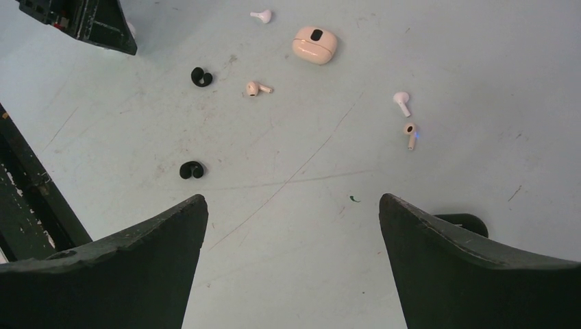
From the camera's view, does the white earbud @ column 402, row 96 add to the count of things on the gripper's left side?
No
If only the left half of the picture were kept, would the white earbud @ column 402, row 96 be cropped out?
Yes
